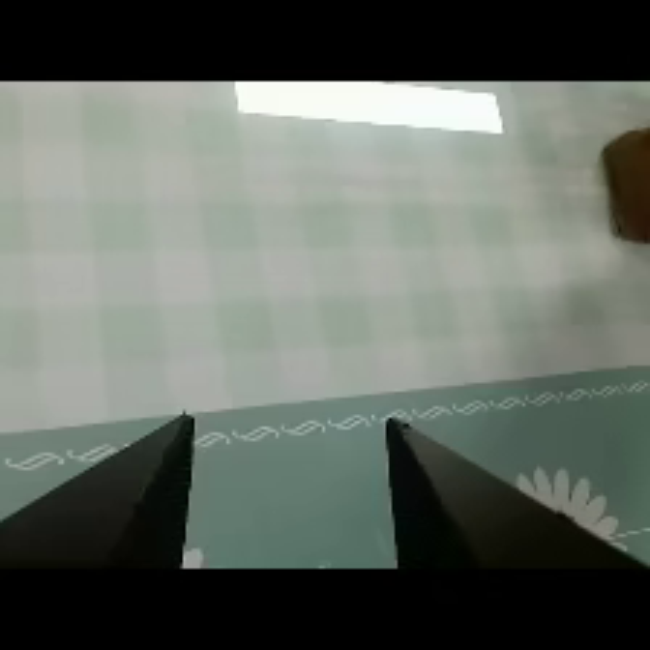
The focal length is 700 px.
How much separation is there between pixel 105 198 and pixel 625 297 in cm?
45.9

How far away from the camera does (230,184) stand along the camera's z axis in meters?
0.519

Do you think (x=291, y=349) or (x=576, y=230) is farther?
(x=576, y=230)

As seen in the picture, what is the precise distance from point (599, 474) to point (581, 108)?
364mm

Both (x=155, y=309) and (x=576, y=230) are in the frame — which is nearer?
(x=155, y=309)

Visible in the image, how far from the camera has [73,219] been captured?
467 millimetres

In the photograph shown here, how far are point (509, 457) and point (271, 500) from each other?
0.196m

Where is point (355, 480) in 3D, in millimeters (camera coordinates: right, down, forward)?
(36, 100, 482)

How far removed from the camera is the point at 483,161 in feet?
2.036

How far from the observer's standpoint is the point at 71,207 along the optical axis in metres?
0.469

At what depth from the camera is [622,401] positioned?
1.946ft

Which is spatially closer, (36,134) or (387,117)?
(36,134)

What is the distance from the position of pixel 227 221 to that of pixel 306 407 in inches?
5.78

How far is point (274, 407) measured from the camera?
0.476 meters

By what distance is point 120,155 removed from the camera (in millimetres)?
494

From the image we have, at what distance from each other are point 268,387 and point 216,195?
147mm

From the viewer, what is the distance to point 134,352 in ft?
1.486

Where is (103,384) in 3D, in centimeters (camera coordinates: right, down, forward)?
(-12.6, 3.0, 43.9)

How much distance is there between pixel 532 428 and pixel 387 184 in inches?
8.99

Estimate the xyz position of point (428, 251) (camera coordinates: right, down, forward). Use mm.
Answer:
(102, -70, 567)

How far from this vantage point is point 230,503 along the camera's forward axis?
0.445 m
